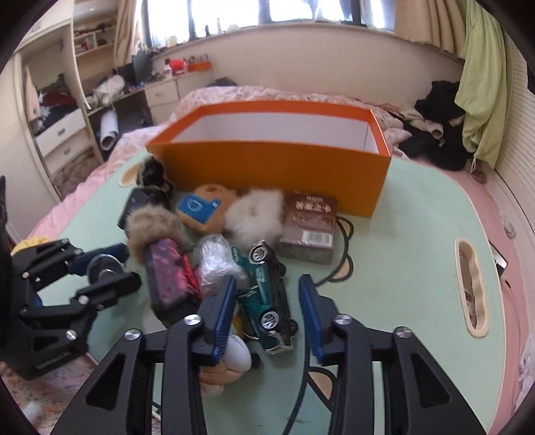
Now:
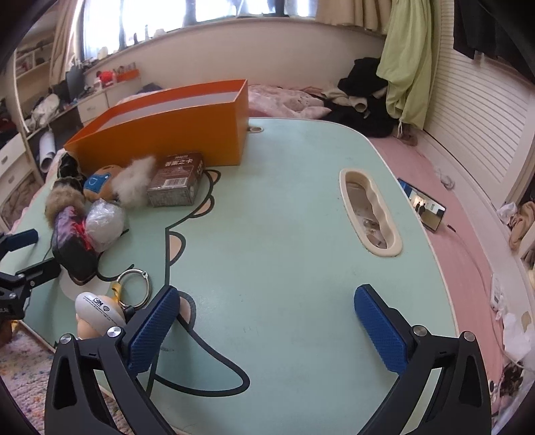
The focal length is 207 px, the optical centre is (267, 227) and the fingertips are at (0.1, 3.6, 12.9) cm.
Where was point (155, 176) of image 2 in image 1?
[287, 221]
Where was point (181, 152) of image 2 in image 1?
[312, 190]
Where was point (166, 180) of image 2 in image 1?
[304, 232]
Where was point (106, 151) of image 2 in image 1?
[205, 164]
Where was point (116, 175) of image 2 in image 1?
[230, 206]
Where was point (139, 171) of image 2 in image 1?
[268, 211]
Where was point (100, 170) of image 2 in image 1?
[201, 190]
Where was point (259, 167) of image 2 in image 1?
[390, 226]
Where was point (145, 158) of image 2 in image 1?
[270, 191]
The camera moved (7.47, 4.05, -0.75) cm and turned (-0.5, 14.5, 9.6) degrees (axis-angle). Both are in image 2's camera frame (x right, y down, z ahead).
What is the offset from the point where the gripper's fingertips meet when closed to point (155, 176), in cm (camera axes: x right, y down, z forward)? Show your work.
Match in image 1: (287, 221)
Lens distortion: too large to triangulate
Estimated depth ≈ 16.0 cm
Right of the camera ≈ -9.9 cm
Down from the camera ≈ -4.5 cm
Offset = (right, down, depth) - fingertips = (-9.9, -4.5, 16.0) - (0.1, 3.6, 12.9) = (-10.0, -8.1, 3.1) cm
Would the fingertips close on that exact spot? no
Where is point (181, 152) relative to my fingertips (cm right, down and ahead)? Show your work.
Match in image 1: (312, 190)
Lens distortion: too large to triangulate
Estimated depth ≈ 18.1 cm
Right of the camera ≈ -8.4 cm
Down from the camera ≈ -7.4 cm
Offset = (right, down, depth) - fingertips = (-8.4, -7.4, 18.1) - (0.1, 3.6, 12.9) = (-8.5, -11.0, 5.2) cm
Would the fingertips close on that exact spot? no
